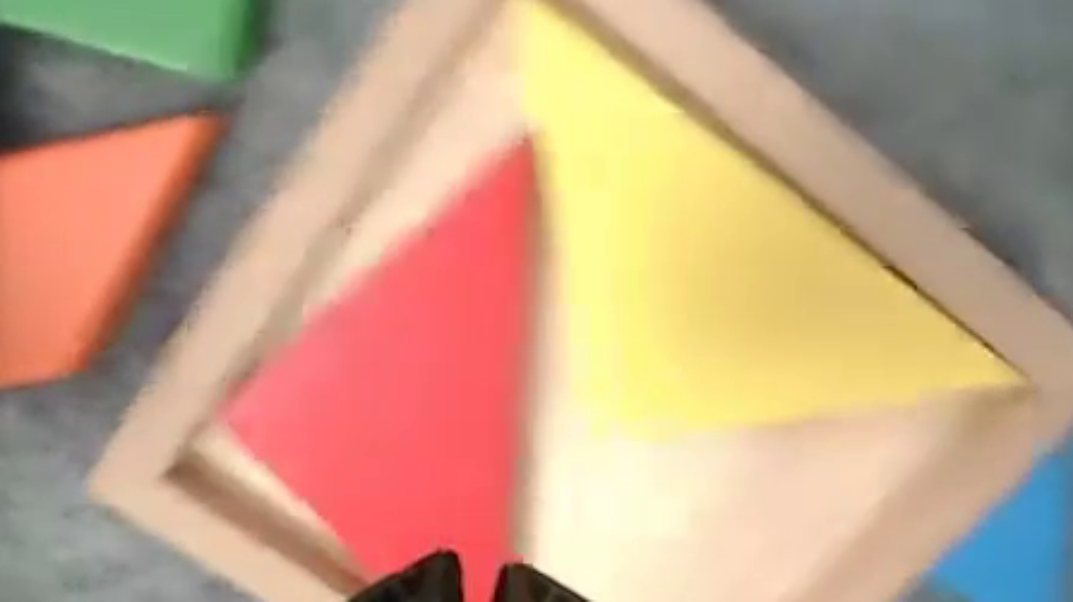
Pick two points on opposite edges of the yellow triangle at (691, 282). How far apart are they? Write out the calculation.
Physical size ≈ 4.7 cm
Endpoints: (592, 406), (776, 178)
Size in pixels = √((776 − 592)² + (406 − 178)²) = 293 px
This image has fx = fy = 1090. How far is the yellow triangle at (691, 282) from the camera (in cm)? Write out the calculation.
Distance from the camera = focal length × physical size ÷ size in pixels = 1090 × 4.7 ÷ 293 = 17.5 cm
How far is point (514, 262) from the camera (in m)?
0.17
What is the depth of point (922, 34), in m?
0.17
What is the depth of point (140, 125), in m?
0.17
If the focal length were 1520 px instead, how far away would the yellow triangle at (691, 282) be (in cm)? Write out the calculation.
Distance from the camera = focal length × physical size ÷ size in pixels = 1520 × 4.7 ÷ 293 = 24.4 cm
